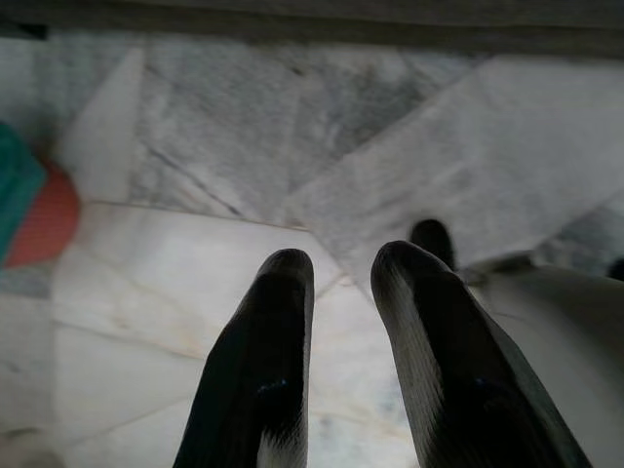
Input: Where along the depth axis is the point at x=126, y=391, counting from the camera?
Output: 32.4 inches
Input: Where along the depth axis is the point at x=17, y=231, counting from the camera?
Output: 23.3 inches
Input: Where along the depth axis is the point at x=332, y=406, counting from the camera?
Output: 27.4 inches
Input: Where along the depth axis is the point at x=296, y=72, counting from the camera?
Output: 26.7 inches
Input: Where along the depth axis is the point at x=505, y=131, counting from the camera?
Output: 24.9 inches
